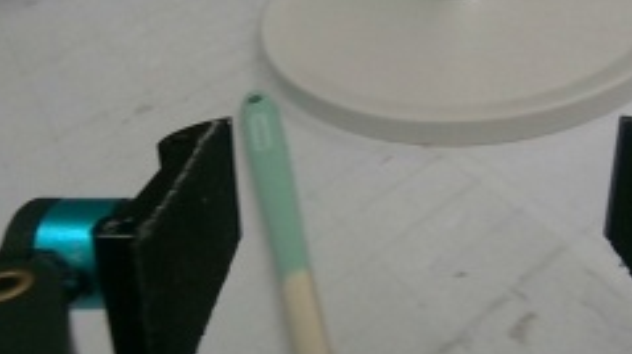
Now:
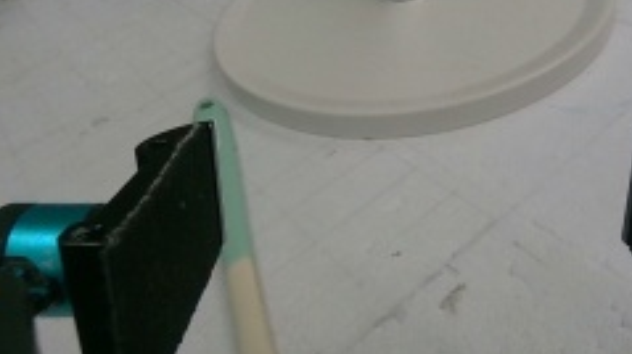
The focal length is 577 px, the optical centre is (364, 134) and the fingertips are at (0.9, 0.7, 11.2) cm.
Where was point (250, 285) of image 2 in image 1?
[307, 300]
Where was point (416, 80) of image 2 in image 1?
[477, 86]
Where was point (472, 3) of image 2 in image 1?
[533, 4]
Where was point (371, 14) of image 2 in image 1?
[425, 10]
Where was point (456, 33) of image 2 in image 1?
[517, 35]
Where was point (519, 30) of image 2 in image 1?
[586, 36]
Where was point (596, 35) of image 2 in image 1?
out of view
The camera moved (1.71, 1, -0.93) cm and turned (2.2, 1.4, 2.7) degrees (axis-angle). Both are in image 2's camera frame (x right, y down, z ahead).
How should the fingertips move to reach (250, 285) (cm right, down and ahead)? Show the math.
In image 1: (307, 300)
Lens distortion: small
Corrected for the turn = (307, 300) rotated by (-2.2, -1.4, -2.7) degrees = (300, 328)
Parallax in x = 300 − 250 = 50 px
Pixels from centre = 300 − 364 = -64 px
Depth = (focal length × move right − pixels from centre × move ahead) ÷ parallax = (577 × 1.71 − (-64) × (-0.93)) ÷ 50 = (986.67 − 59.52) ÷ 50 = 927.15 ÷ 50 = 18.5 cm
Right of the camera = (x − centre x) × depth ÷ focal length = (250 − 364) × 18.5 ÷ 577 = -3.7 cm
Down from the camera = (y − centre y) × depth ÷ focal length = (285 − 134) × 18.5 ÷ 577 = 4.8 cm
From the fingertips = (right, down, depth) − fingertips = (-3.7, 4.8, 18.5) − (0.9, 0.7, 11.2) = (-4.6, 4.1, 7.3) cm
If I closed now, would that point be between the fingertips? no
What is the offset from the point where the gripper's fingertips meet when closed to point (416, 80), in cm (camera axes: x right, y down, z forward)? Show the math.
In image 1: (477, 86)
Lens distortion: small
Corrected for the turn = (477, 86) rotated by (-2.2, -1.4, -2.7) degrees = (460, 104)
Parallax in x = 460 − 416 = 44 px
Pixels from centre = 460 − 364 = 96 px
Depth = (focal length × move right − pixels from centre × move ahead) ÷ parallax = (577 × 1.71 − 96 × (-0.93)) ÷ 44 = (986.67 − (-89.28)) ÷ 44 = 1075.95 ÷ 44 = 24.5 cm
Right of the camera = (x − centre x) × depth ÷ focal length = (416 − 364) × 24.5 ÷ 577 = 2.2 cm
Down from the camera = (y − centre y) × depth ÷ focal length = (80 − 134) × 24.5 ÷ 577 = -2.3 cm
From the fingertips = (right, down, depth) − fingertips = (2.2, -2.3, 24.5) − (0.9, 0.7, 11.2) = (1.3, -3.0, 13.3) cm
If I closed now, would that point be between the fingertips? no
